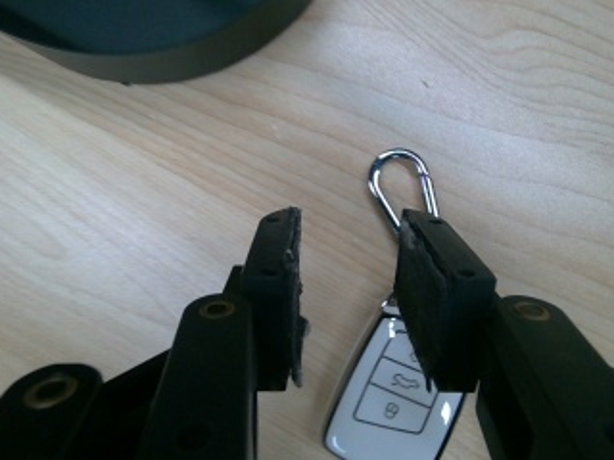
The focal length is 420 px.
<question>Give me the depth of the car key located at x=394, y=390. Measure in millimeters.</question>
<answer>Close to 137 millimeters.</answer>
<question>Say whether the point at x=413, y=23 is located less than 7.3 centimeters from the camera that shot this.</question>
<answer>no</answer>
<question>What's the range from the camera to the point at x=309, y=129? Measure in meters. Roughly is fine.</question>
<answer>Approximately 0.15 meters.</answer>
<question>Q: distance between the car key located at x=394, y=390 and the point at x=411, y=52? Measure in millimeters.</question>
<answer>Best guess: 119 millimeters.</answer>
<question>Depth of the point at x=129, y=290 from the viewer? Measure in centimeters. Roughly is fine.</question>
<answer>Maybe 16 centimeters.</answer>
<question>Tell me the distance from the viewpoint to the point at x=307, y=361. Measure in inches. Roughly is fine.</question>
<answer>It's 6 inches away.</answer>
